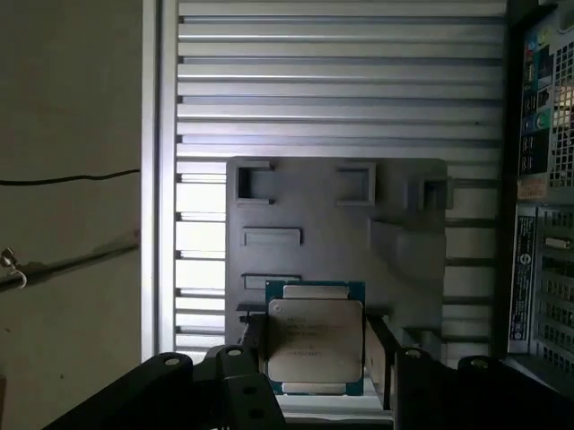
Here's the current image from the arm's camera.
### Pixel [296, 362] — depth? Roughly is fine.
Approximately 157mm.

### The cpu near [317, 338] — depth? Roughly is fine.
Approximately 156mm.

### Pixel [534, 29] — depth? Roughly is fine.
Approximately 313mm.

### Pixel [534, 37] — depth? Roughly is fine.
Approximately 313mm.

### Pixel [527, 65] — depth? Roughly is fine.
Approximately 317mm.

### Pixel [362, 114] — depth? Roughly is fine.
Approximately 354mm.

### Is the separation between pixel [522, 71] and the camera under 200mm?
Nope.

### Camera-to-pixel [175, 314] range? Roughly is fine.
Approximately 372mm.

